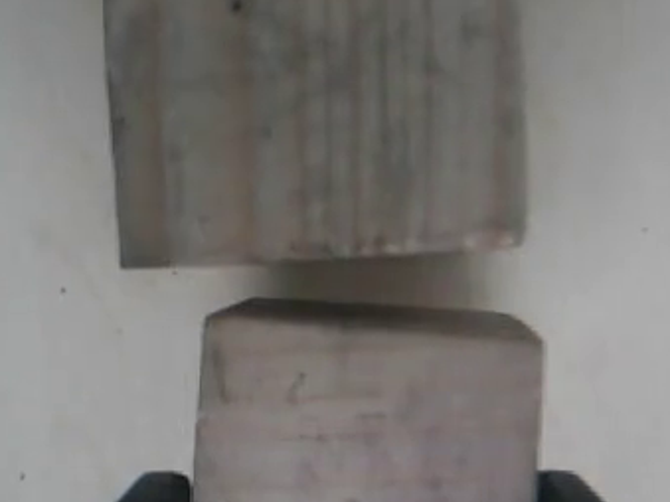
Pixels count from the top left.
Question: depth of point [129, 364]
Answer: 5.9 inches

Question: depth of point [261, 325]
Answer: 4.0 inches

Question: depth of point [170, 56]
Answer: 4.0 inches

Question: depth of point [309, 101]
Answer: 4.0 inches

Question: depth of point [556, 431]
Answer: 5.9 inches

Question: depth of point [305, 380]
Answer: 4.0 inches

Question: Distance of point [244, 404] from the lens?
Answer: 4.0 inches

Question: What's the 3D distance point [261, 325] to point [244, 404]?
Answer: 0.3 inches

